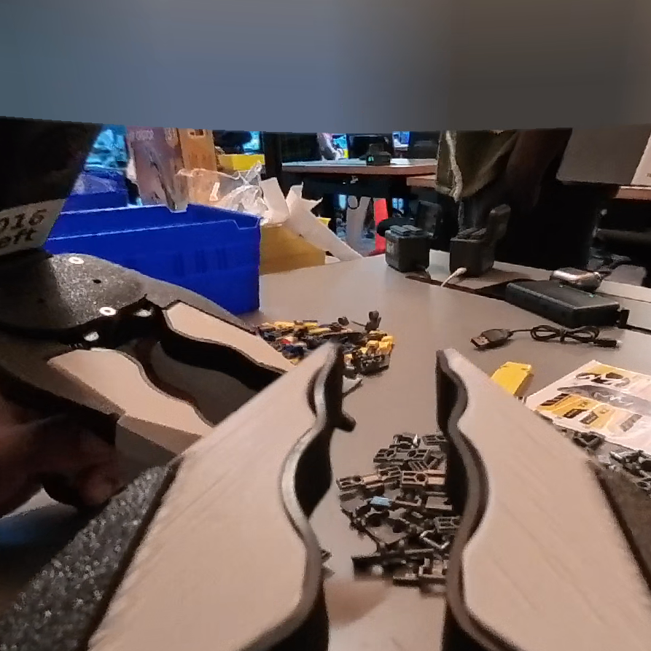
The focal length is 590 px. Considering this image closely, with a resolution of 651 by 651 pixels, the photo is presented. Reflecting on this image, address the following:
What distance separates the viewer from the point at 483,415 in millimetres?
104

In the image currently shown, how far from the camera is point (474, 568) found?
7.2 centimetres

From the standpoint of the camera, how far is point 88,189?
1801 millimetres

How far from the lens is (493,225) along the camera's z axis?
0.789 m

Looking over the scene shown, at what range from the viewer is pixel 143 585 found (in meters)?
0.074

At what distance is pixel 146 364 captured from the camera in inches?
11.69
